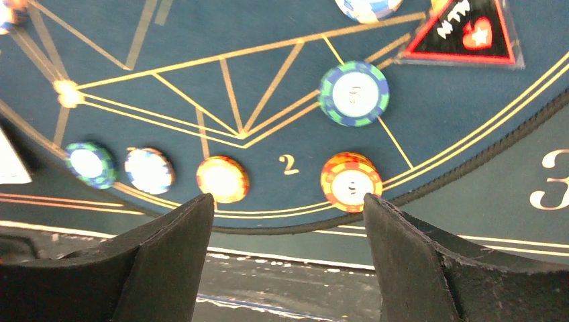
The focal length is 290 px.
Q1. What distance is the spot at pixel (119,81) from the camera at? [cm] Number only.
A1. 23.2

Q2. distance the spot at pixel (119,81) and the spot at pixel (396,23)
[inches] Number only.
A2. 8.3

